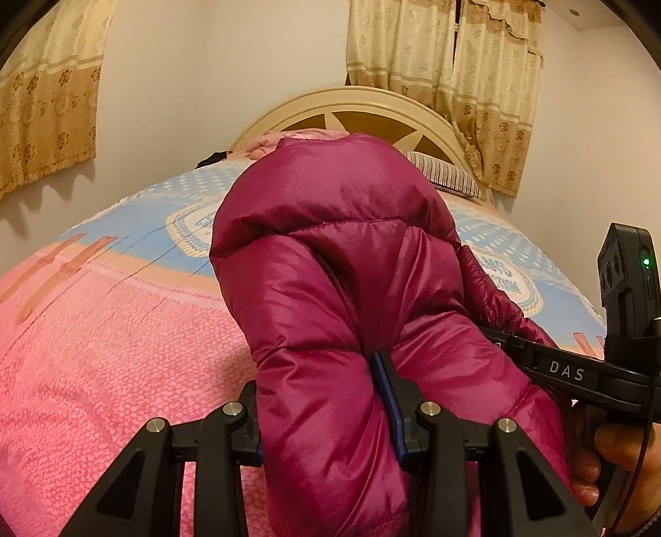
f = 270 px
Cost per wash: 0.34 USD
**Question:** Give the depth of the point at column 231, row 390 relative to the camera. Measure in millimeters. Answer in JSON.
**Answer:** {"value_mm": 203}

**Question:** Where along the depth axis is the point at column 170, row 196, counting from the camera in millimeters? Answer in JSON.
**Answer:** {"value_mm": 639}

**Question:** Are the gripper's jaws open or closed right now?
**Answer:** The jaws are open, spread apart.

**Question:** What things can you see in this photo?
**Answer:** I can see a shiny magenta padded item, a bed with a curved headboard, a pink and blue bed cover, a striped pillow, patterned curtains, black gripper parts and a person's hand.

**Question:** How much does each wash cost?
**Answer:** 0.34 USD

**Question:** Is the shiny magenta puffer jacket at column 326, row 268 in excess of 50 millimetres from the lens? Answer in JSON.
**Answer:** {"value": true}

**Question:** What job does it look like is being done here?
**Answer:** It looks like someone is handling a puffy magenta garment over a bed, perhaps to fold it or lay it down.

**Question:** i need the depth for the cream headboard at column 348, row 104
Measure in millimeters. Answer in JSON.
**Answer:** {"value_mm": 1521}

